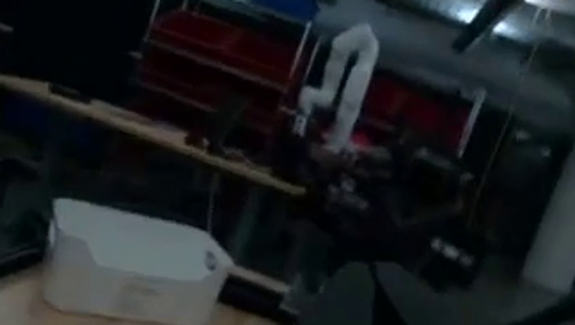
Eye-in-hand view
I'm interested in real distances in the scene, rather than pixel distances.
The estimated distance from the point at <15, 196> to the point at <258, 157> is 140 cm.
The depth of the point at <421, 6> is 434 cm.
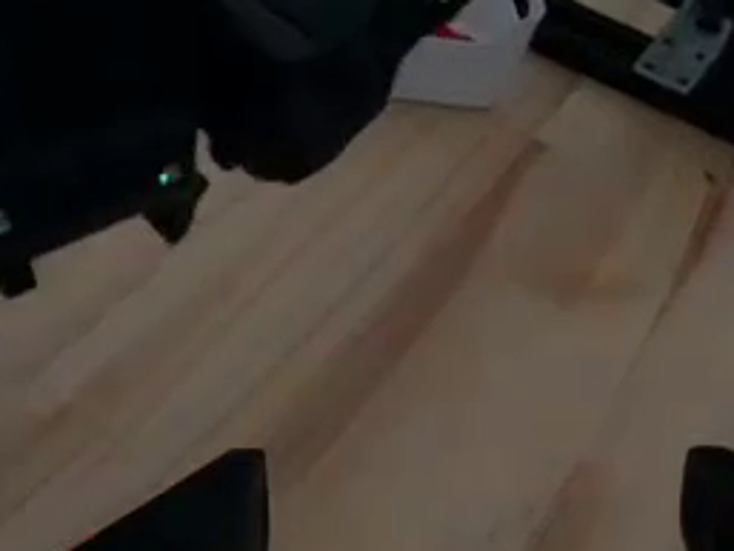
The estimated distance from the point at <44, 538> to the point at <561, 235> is 37 cm.
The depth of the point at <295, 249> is 56 cm.
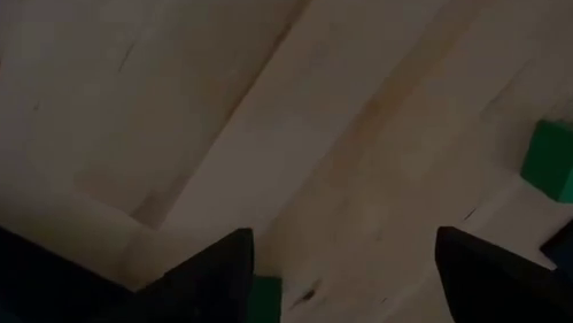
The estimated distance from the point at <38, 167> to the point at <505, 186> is 23 cm.
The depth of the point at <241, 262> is 9 cm.
